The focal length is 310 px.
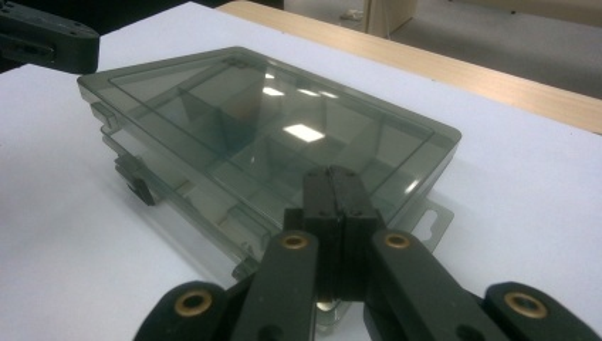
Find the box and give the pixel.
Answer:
(270, 120)

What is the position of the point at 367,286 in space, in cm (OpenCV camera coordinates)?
(1.6, 2.8, 7.5)

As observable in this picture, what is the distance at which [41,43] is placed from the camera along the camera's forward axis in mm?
156

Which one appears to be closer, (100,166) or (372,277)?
(372,277)

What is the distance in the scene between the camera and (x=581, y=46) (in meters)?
1.702

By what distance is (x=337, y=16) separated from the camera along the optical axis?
2058 mm

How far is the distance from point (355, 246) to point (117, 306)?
157mm

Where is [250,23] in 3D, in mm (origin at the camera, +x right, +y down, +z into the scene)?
(-68, -201, 420)

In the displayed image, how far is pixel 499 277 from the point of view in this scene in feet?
0.565

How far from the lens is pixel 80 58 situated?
163 millimetres

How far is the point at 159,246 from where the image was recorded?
193 millimetres

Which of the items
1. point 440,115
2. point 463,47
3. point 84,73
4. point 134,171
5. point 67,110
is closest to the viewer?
point 84,73

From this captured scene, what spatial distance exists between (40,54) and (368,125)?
0.188 m

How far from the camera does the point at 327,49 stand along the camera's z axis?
0.361m

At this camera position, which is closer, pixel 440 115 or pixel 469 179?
pixel 469 179

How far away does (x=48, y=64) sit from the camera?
0.160 meters

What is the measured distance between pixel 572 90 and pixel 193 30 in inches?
68.45

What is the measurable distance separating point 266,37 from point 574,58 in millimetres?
1966
